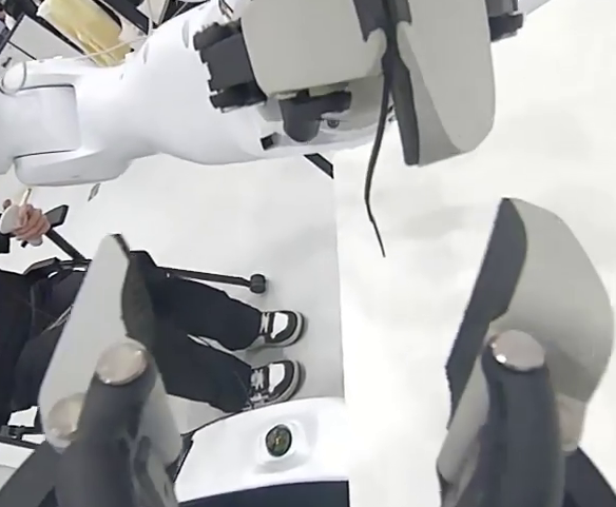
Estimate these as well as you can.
distance from camera to point (520, 114) ... 41 centimeters
distance from camera to point (139, 310) ... 10 centimeters
distance from camera to point (539, 252) ... 9 centimeters
distance from camera to point (409, 389) ... 39 centimeters
distance from camera to point (401, 456) ... 37 centimeters
distance from camera to point (130, 357) ... 9 centimeters
camera range to point (343, 20) ... 8 centimeters
point-to-point distance point (520, 114)–point (539, 252) ... 36 centimeters
